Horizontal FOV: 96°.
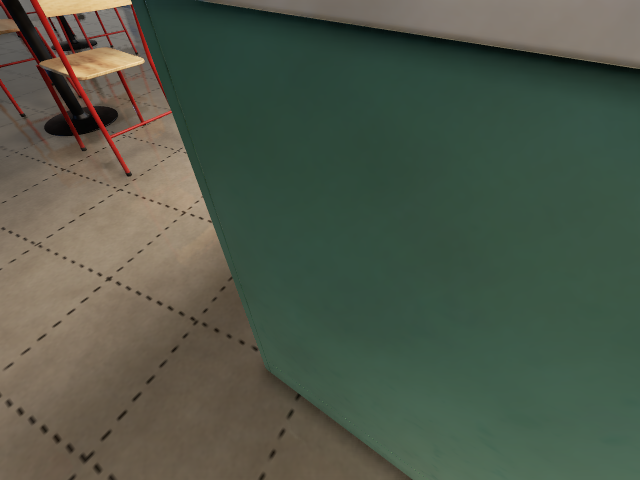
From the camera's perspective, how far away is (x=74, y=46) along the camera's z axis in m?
3.086

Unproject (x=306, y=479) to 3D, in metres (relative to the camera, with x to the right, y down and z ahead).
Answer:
(-0.033, 0.578, 0.696)

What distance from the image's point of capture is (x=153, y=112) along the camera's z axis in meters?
2.052

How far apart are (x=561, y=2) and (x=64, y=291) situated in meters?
1.410

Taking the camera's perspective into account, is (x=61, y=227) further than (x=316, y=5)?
Yes

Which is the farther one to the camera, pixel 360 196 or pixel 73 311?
pixel 73 311

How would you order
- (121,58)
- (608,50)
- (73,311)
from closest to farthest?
(608,50)
(73,311)
(121,58)

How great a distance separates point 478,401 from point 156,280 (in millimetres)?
1099

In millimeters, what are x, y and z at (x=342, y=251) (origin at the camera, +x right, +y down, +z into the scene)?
(22, 11, 285)

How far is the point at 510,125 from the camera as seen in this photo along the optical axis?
14.2cm

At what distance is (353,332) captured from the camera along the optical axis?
1.255ft

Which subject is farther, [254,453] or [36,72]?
[36,72]

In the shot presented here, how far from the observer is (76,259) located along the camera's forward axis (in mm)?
1146

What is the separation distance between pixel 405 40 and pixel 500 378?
11.40 inches

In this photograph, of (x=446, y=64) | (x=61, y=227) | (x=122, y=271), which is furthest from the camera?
(x=61, y=227)

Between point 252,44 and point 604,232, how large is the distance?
0.237m

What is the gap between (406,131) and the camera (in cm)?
17.4

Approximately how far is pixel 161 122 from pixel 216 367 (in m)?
1.769

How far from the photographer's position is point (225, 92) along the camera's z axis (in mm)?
239

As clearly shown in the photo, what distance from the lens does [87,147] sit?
5.649 feet

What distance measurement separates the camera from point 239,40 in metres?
0.200

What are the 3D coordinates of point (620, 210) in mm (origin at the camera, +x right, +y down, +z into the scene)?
(145, -14, 139)

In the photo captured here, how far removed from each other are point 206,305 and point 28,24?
74.83 inches
